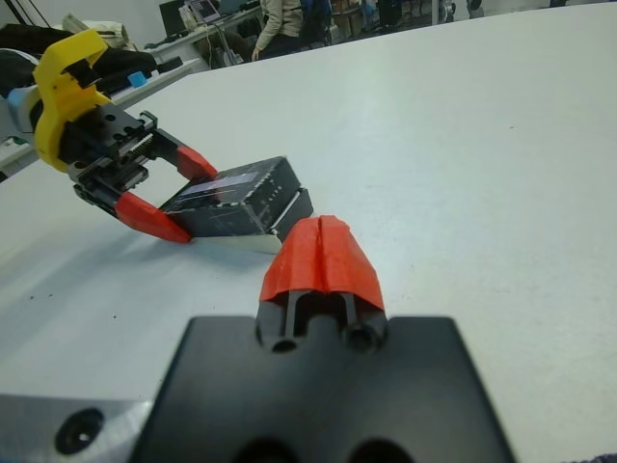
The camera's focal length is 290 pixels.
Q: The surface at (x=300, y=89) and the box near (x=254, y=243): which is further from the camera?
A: The surface at (x=300, y=89)
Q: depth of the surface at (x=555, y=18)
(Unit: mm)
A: 372 millimeters
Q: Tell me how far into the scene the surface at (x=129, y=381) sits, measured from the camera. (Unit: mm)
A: 150 millimeters
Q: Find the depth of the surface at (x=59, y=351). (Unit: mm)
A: 179 millimeters
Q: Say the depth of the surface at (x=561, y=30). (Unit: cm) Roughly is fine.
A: 34 centimeters
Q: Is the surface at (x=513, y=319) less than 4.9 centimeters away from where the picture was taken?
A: No
